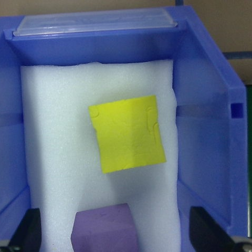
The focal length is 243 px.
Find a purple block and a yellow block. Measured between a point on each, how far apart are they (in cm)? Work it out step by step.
Purple block: at (106, 228), depth ≈ 22.7 cm
Yellow block: at (127, 134), depth ≈ 21.4 cm
Gap in the image plane ≈ 9.0 cm
Depth gap = 22.7 − 21.4 = 1.3 cm
Distance = √(gap in the image plane² + depth gap²) = √(9.0² + 1.3²) = 9.1 cm
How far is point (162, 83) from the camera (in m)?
0.271
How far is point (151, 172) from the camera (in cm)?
27.6
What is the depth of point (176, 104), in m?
0.271
